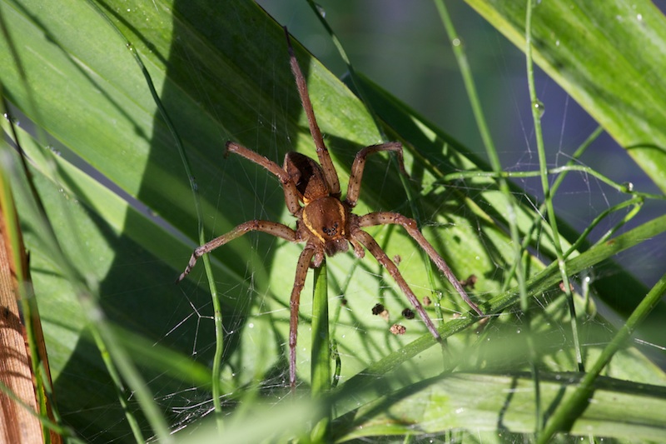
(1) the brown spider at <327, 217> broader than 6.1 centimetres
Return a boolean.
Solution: false
